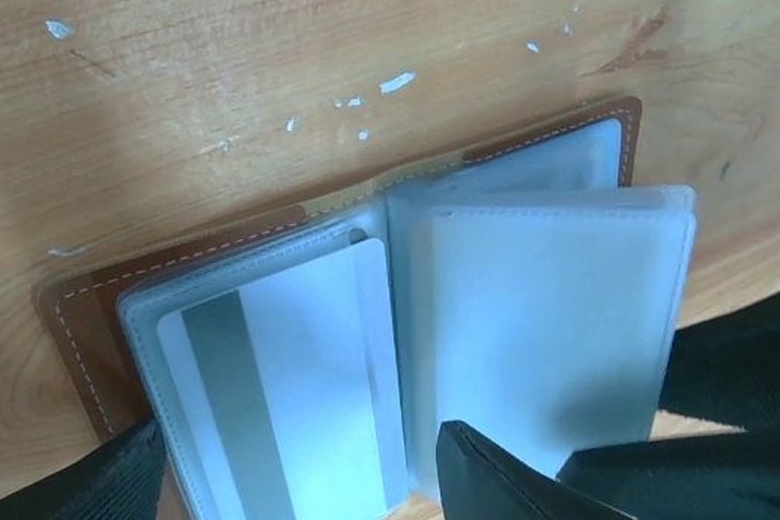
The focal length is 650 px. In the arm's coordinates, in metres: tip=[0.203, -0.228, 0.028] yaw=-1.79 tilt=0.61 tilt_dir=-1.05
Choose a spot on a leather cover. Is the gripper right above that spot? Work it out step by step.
Leather cover: pixel (78, 296)
Spot straight below the gripper: (289, 410)
Error right in the image ≈ -0.042 m
Error up in the image ≈ 0.034 m
Image right, in the arm's axes = (cos(yaw), sin(yaw)) = (cos(-1.79), sin(-1.79)) = (-0.217, -0.976)
Image up, in the arm's axes = (-sin(yaw), cos(yaw)) = (0.976, -0.217)
Move = error right * image right + error up * image up = -0.042 * (-0.217, -0.976) + 0.034 * (0.976, -0.217) = (0.042, 0.034) m
New position = tip + move = (0.203, -0.228) + (0.042, 0.034) = (0.245, -0.194) m
Distance to move = sqrt(0.042^2 + 0.034^2) = 0.054 m
Lined up (within 0.02 m)? 0.054 >= 0.02, so no
